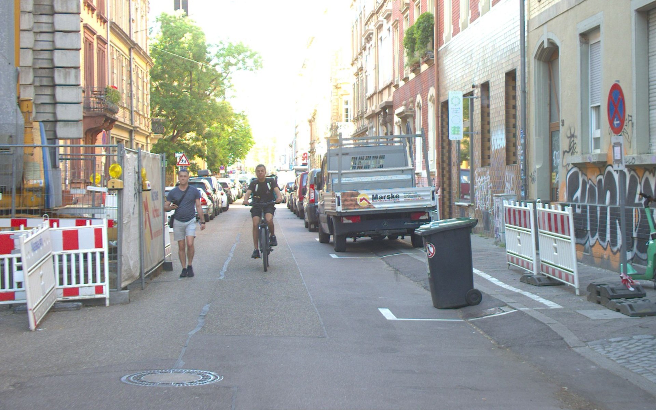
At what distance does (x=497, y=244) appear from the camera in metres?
25.1

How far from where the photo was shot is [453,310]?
14.2m

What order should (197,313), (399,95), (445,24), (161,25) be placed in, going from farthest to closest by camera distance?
(161,25)
(399,95)
(445,24)
(197,313)

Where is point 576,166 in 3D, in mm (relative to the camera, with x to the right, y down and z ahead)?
(4394, -595, 20508)

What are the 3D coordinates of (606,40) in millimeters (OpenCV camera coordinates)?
(4583, -2603, 19081)

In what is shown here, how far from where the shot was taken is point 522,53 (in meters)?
24.8

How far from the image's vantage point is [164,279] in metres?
18.0

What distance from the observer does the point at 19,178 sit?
16.7m

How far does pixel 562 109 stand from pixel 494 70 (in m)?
5.48

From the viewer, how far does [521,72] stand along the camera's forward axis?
25196mm

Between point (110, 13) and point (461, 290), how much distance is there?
35682 mm

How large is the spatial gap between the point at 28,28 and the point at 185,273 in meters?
4.66

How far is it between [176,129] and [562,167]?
5882cm

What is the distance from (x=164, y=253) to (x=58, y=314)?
15.0 ft

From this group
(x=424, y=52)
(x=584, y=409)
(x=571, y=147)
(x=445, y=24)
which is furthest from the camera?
(x=424, y=52)

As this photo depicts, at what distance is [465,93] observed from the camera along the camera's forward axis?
29.0m

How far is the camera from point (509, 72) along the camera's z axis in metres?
26.2

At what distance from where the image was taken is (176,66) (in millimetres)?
79953

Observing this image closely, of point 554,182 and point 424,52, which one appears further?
point 424,52

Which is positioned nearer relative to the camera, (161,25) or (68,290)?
(68,290)

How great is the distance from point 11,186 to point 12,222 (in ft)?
7.15

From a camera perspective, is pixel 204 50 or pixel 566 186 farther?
pixel 204 50

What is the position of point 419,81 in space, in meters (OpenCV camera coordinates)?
(3.42, -4.34, 43.02)
